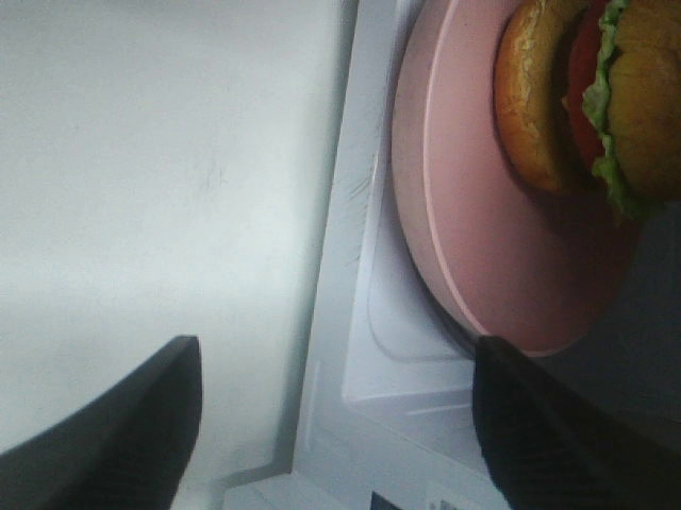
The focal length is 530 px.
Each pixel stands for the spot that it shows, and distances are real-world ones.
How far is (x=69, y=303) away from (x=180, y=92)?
9.4 centimetres

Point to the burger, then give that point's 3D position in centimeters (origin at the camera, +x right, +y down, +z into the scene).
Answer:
(596,96), at (11.0, -6.0, 23.1)

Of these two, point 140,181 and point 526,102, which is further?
point 526,102

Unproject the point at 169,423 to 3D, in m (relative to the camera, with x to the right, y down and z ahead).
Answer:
(-0.031, 0.035, 0.097)

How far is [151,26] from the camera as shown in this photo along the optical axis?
0.21 meters

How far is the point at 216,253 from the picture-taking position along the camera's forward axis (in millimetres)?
238

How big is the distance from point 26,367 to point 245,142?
12.4cm

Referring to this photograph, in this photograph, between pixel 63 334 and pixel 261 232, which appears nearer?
pixel 63 334

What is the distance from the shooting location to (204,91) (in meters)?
0.23

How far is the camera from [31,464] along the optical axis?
0.07 metres

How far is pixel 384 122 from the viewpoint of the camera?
0.741 feet

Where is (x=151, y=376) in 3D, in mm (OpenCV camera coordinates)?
(-33, 25, 94)

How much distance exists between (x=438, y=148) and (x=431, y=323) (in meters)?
0.09

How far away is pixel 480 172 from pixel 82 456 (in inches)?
9.07

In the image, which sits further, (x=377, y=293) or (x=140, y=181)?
(x=377, y=293)

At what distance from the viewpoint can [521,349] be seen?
0.24 m

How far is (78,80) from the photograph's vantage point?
0.649 ft

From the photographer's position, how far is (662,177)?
0.23m
